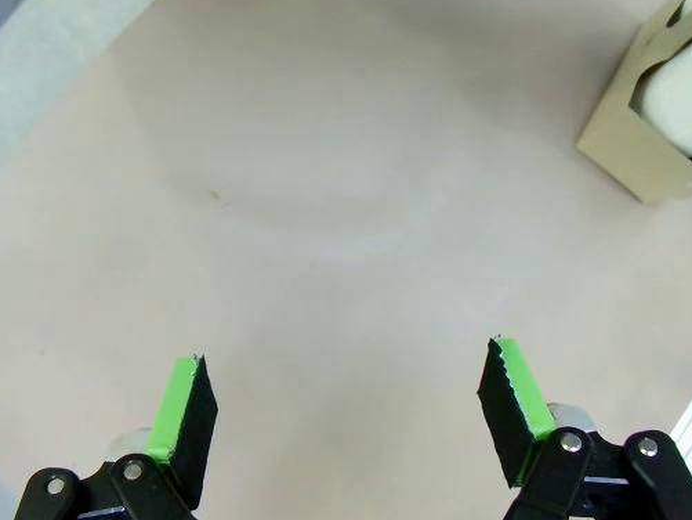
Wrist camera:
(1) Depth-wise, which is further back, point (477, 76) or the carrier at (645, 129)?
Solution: point (477, 76)
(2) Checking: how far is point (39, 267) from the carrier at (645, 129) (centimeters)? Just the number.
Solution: 48.1
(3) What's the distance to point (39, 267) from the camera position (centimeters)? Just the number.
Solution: 36.5
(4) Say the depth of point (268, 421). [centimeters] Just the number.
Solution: 35.9
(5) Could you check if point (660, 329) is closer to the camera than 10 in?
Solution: nope
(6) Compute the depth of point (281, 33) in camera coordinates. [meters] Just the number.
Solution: 0.388
